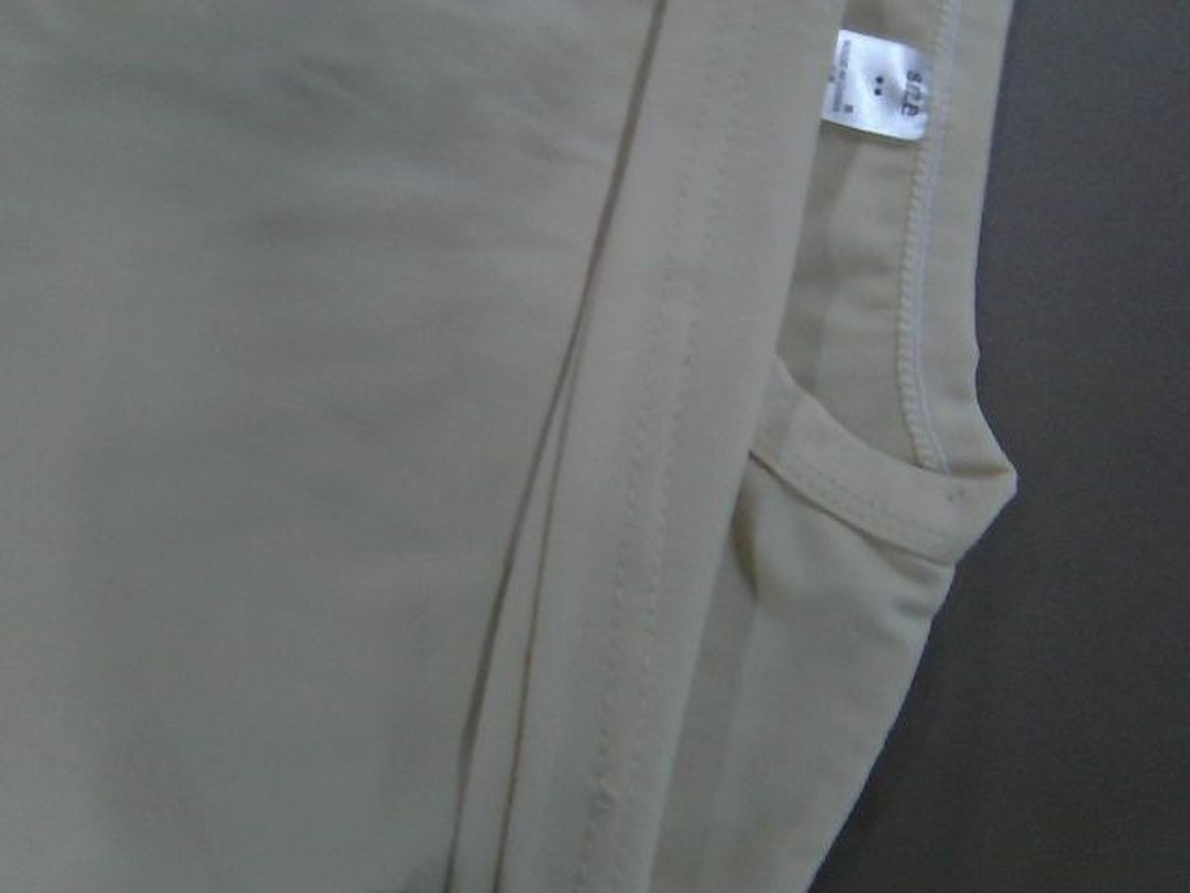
<question>Does a 10 mm opening suffice to grasp the small white label across its width?</question>
<answer>No.</answer>
<question>Could you estimate how far the small white label is from the camera?</question>
<answer>Close to 183 mm.</answer>
